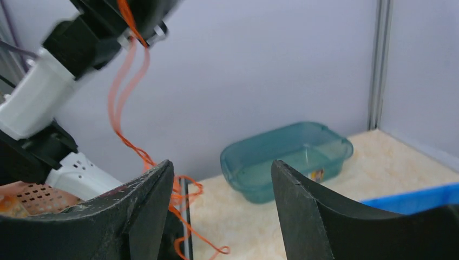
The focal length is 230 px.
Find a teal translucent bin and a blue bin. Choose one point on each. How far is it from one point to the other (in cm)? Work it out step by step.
Teal translucent bin: at (303, 143), depth ≈ 82.7 cm
Blue bin: at (408, 203), depth ≈ 44.4 cm
Offset in the image plane ≈ 12.7 cm
Depth offset = 82.7 - 44.4 = 38.3 cm
Distance = √(offset in the image plane² + depth offset²) = √(12.7² + 38.3²) = 40.4 cm
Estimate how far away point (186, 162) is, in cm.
80.3
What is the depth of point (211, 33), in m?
0.65
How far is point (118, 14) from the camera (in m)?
0.21
